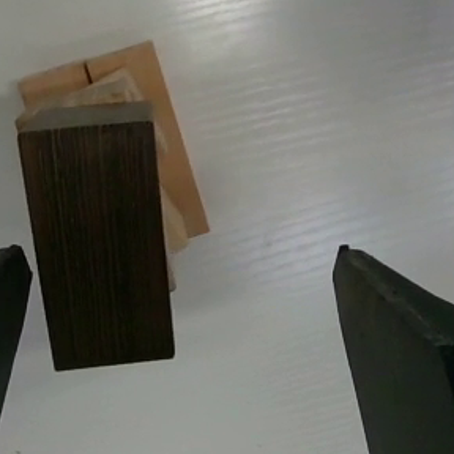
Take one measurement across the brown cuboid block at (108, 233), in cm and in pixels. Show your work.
True size ≈ 2.8 cm
Opposite edges: (35, 241), (161, 228)
Size in the image = √((161 − 35)² + (241 − 228)²) = 127 px
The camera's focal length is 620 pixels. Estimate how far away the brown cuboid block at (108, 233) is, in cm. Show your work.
Depth = focal length × true size / size in the image = 620 × 2.8 / 127 = 13.7 cm
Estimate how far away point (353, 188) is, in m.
0.252
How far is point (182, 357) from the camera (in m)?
0.267
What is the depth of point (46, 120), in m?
0.142
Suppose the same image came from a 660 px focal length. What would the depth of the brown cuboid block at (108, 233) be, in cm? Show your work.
Depth = focal length × true size / size in the image = 660 × 2.8 / 127 = 14.6 cm
